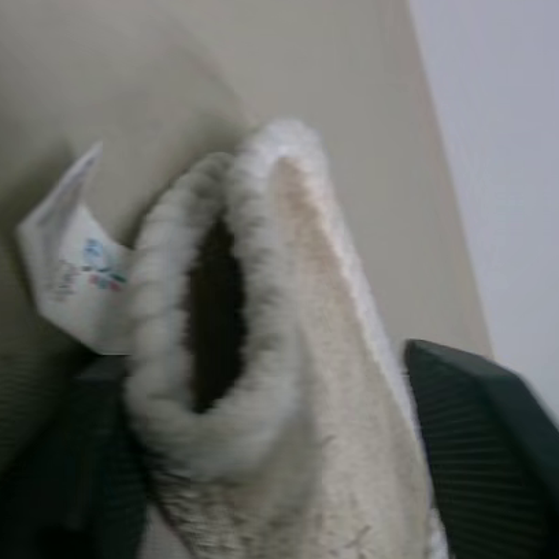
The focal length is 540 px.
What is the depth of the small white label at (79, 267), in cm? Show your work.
Real span ≈ 2.7 cm
Edge pixels: (57, 183), (103, 354)
Apparent span = √((103 - 57)² + (354 - 183)²) = 177 px
Distance from the camera = focal length × real span / apparent span = 540 × 2.7 / 177 = 8.2 cm
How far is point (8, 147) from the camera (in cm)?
8.1
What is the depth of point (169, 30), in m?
0.12
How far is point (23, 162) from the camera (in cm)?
8.3
